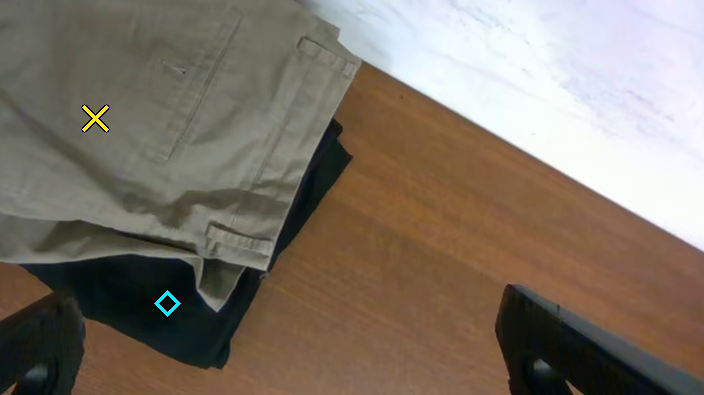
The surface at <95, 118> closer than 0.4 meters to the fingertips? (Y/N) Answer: Y
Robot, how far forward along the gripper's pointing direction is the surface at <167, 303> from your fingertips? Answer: around 0.180 meters
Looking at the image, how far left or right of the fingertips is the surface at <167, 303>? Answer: left 0.098 meters
